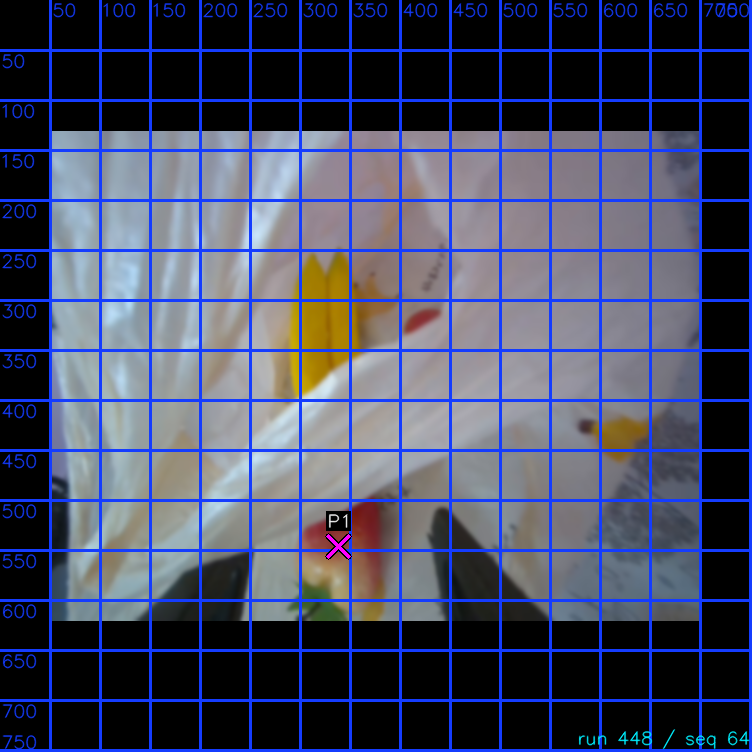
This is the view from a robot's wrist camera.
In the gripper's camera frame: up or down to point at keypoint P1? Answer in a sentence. In the camera picture, the vertical way to aim at keypoint P1 is down.
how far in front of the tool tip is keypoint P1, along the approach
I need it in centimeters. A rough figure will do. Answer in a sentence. Moving straight along its axis, the tool tip reaches the level of keypoint P1 after 5 cm.
